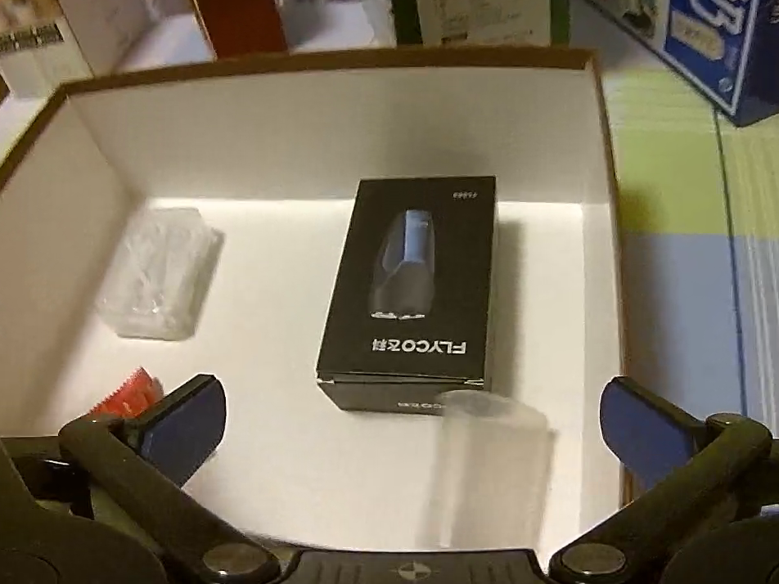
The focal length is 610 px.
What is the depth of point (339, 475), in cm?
28.5
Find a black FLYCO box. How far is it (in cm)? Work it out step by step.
Position in the image: (407, 314)
Edge pixels: (334, 289), (489, 296)
Size in the image = sqrt((489 - 334)**2 + (296 - 289)**2) = 155 px
Actual size ~ 7.8 cm
Depth = focal length * actual size / size in the image = 610 * 7.8 / 155 = 30.7 cm
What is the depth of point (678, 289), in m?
0.33
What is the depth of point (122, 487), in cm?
6.9
